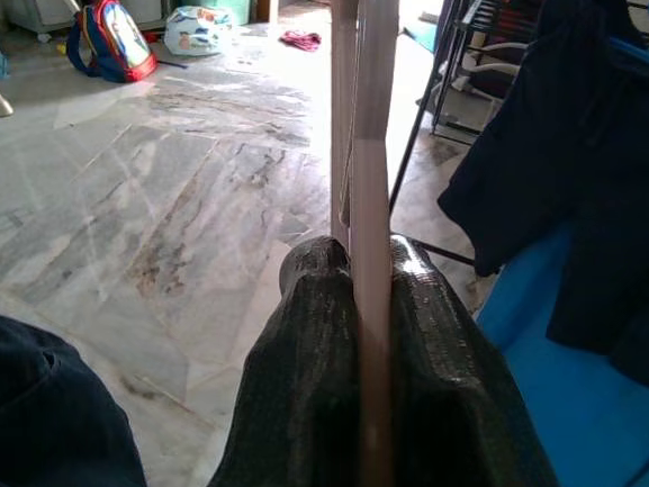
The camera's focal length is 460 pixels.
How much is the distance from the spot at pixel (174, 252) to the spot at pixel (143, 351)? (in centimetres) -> 27.8cm
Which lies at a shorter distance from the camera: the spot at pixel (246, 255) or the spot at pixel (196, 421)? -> The spot at pixel (196, 421)
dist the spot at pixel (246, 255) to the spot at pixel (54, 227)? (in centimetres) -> 47.2cm
